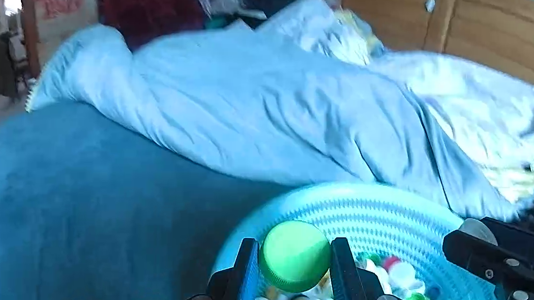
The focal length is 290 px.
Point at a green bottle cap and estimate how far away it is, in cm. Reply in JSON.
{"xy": [294, 255], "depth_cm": 11.3}
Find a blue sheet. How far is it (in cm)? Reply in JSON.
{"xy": [77, 209], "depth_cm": 47.6}
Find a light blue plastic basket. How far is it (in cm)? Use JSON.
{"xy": [386, 214], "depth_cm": 42.0}
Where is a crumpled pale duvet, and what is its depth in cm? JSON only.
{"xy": [267, 105], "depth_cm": 69.1}
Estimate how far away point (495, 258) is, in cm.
11.3
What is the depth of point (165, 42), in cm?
103.8
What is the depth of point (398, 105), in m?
0.641
